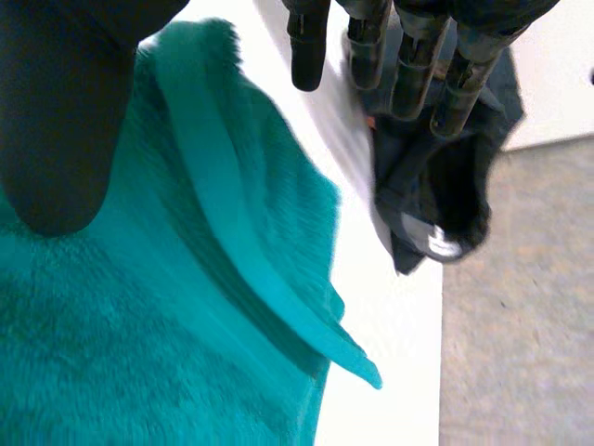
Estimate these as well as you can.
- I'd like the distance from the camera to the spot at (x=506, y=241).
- roughly 69 cm
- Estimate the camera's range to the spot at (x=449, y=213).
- roughly 46 cm
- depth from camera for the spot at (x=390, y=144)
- roughly 40 cm
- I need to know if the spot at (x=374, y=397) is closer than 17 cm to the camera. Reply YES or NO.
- NO
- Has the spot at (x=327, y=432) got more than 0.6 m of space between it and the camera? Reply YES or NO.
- NO
